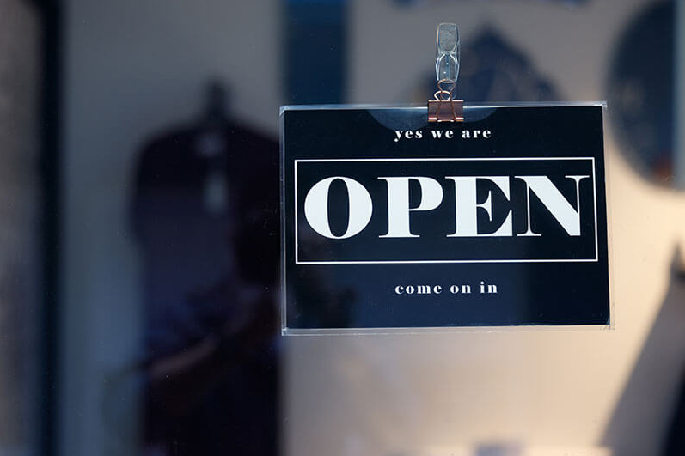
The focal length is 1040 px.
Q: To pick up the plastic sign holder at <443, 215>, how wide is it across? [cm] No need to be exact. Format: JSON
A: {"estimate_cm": 23}
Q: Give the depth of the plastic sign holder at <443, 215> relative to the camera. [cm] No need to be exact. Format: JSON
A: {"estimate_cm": 75}
